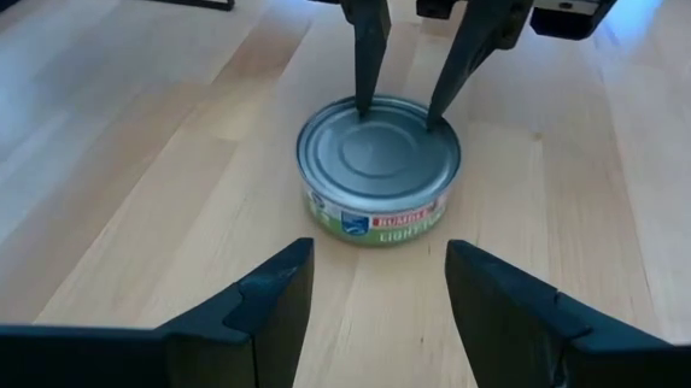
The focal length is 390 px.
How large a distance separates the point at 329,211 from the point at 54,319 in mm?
135

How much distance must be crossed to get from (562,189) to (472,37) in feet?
0.323

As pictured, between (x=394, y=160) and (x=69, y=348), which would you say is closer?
(x=69, y=348)

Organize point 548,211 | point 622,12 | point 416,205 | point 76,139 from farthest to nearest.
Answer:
point 622,12 > point 76,139 > point 548,211 > point 416,205

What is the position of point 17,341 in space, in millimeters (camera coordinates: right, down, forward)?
(-29, 13, 33)

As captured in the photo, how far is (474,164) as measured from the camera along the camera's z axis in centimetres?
23.2

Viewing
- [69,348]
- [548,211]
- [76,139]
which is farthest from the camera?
[76,139]

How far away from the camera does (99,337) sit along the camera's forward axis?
34 mm

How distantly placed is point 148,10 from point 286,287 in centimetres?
36.6

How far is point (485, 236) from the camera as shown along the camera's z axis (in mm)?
202

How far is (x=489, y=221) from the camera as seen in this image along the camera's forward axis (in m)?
0.208

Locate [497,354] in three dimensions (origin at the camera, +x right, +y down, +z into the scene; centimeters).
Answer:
(3.0, 3.2, 7.8)

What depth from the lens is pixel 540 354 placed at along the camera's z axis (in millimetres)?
65

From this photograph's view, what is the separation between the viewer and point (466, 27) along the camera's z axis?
210 millimetres

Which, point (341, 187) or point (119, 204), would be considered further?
point (119, 204)

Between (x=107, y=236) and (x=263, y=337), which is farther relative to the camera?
(x=107, y=236)

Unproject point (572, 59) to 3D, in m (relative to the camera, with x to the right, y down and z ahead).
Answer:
(0.173, -0.103, 0.297)

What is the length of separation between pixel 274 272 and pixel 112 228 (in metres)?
0.165

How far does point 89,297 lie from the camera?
181 mm

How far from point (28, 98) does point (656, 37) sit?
48.2cm

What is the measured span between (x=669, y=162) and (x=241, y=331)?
275 mm

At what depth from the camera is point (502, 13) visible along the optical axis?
20.5cm

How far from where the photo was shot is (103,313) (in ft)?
0.578
